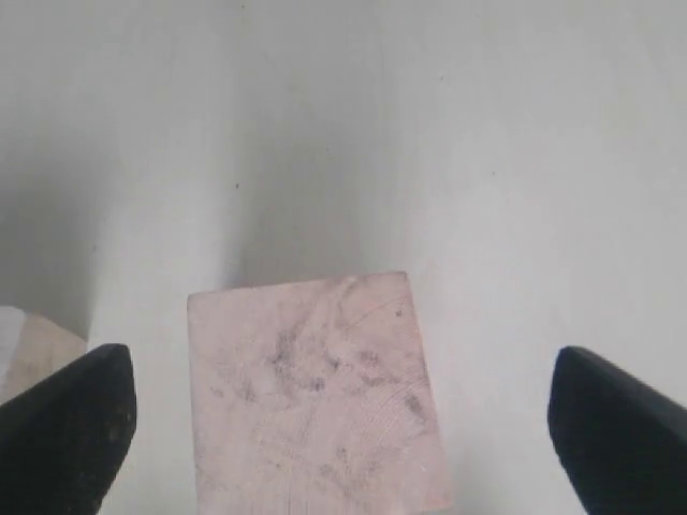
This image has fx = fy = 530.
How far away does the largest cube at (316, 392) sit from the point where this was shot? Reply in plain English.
The distance between the lens and the largest cube at (316, 392) is 17.3 cm.
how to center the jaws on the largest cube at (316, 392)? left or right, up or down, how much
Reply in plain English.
The in-plane displacement between the gripper axis and the largest cube at (316, 392) amounts to 0.7 cm to the left and 3.6 cm down.
